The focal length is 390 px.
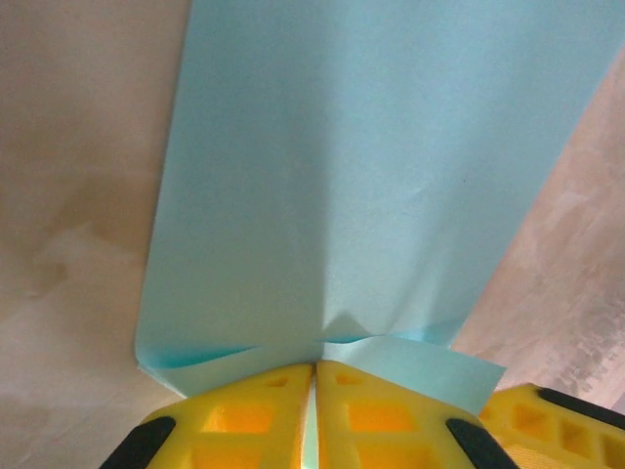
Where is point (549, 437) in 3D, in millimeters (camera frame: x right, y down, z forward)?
(74, 60, 115)

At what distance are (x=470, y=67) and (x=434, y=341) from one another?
0.081 metres

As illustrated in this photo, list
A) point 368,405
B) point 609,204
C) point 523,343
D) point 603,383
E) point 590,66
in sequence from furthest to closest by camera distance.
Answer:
point 603,383
point 523,343
point 609,204
point 590,66
point 368,405

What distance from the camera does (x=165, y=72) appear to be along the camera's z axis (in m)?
0.046

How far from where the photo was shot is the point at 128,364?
6.4cm

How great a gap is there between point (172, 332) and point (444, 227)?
2.56 inches

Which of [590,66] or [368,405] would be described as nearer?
[368,405]

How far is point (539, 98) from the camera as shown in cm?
8.8

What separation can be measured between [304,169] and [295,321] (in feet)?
0.110

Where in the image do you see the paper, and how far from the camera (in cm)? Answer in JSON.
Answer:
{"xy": [371, 176], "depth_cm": 7.2}

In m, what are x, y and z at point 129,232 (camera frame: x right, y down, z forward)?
(-0.024, -0.001, 0.053)

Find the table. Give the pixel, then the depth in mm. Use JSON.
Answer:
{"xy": [68, 195], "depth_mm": 47}

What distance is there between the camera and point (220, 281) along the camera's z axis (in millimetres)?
65

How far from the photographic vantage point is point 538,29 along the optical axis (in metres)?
0.077

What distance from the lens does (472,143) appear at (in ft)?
0.272

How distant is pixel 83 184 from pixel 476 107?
0.072 m

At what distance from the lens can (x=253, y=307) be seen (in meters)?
0.072

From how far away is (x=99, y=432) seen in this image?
0.067 m
